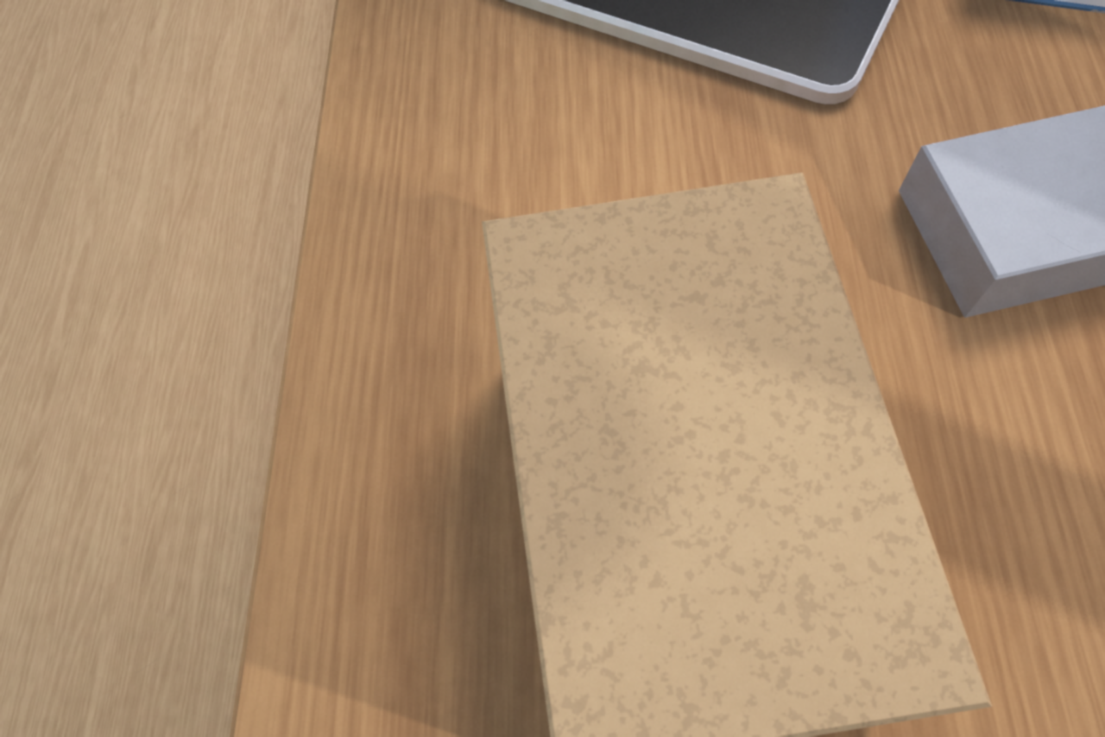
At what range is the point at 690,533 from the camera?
14.8cm

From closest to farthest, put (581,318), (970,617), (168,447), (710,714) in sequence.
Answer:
(710,714) < (581,318) < (970,617) < (168,447)

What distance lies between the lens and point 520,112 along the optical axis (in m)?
0.28

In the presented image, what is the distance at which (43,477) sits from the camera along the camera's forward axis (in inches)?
35.92

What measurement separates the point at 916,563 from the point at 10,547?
98.9cm

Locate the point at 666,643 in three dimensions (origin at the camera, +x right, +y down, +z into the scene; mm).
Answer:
(19, 47, 140)

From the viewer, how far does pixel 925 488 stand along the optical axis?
0.22 m

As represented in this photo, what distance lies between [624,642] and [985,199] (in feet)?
0.56

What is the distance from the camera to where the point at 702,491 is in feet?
0.50

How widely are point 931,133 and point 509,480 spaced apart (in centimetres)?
17.9

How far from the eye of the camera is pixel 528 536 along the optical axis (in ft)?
0.49

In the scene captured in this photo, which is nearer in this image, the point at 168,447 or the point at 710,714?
the point at 710,714

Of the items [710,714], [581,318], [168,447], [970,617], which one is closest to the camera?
[710,714]

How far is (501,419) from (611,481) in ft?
0.28

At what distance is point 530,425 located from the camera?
15.9 cm

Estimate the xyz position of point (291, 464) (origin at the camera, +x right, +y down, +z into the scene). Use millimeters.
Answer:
(-73, 27, 232)

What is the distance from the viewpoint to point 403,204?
0.27 metres

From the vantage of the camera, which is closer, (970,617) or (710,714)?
(710,714)

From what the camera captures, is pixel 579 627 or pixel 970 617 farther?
pixel 970 617

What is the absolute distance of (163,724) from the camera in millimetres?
794

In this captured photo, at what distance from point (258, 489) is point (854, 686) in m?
0.85

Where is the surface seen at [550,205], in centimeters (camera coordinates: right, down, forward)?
(-0.1, -5.2, 26.6)

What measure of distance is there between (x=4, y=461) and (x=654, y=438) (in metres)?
1.00
